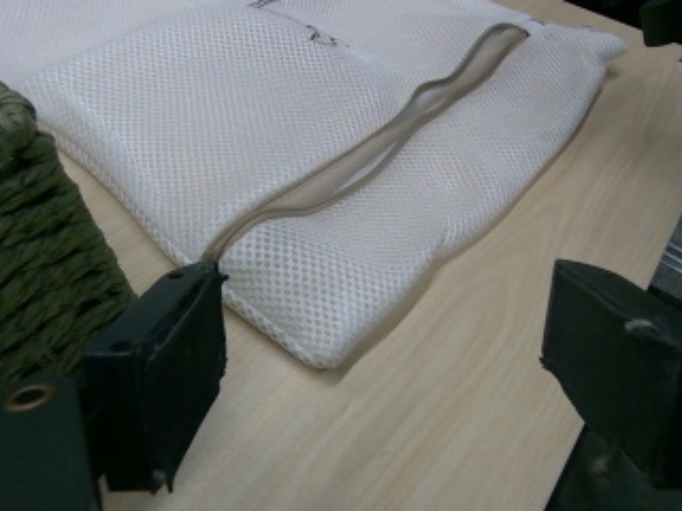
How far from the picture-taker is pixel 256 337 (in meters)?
0.208

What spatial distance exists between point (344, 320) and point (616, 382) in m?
0.138

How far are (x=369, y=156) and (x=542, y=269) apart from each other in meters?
0.120

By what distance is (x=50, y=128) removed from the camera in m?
0.277

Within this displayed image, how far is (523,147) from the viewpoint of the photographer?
299mm

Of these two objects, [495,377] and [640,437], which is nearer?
[640,437]

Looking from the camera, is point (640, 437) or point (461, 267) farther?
point (461, 267)

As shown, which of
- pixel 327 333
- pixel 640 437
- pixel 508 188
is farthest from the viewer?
pixel 508 188

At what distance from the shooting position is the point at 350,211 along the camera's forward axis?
25.1cm

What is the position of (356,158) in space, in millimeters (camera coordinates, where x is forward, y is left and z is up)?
(282, -10, 59)

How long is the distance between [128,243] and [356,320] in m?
0.121

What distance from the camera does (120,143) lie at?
25.8 centimetres

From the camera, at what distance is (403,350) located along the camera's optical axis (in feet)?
0.687

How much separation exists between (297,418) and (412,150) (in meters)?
0.181

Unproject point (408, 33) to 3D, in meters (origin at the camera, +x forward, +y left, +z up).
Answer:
(0.385, -0.056, 0.186)

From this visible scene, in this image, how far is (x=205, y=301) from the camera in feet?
0.285

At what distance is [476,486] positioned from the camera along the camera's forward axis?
6.92 inches

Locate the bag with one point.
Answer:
(250, 139)

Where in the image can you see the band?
[367, 160]
